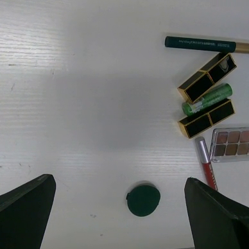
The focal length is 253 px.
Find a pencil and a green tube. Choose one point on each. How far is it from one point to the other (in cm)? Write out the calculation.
Pencil: at (212, 44), depth ≈ 31.3 cm
Green tube: at (207, 99), depth ≈ 33.4 cm
Difference in the image plane ≈ 6.5 cm
Depth difference = 33.4 - 31.3 = 2.1 cm
Distance = sqrt(difference in the image plane^2 + depth difference^2) = sqrt(6.5^2 + 2.1^2) = 6.8 cm
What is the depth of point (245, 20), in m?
0.321
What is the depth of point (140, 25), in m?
0.298
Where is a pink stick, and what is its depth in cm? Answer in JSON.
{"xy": [205, 165], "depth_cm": 38.6}
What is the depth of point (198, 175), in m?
0.397
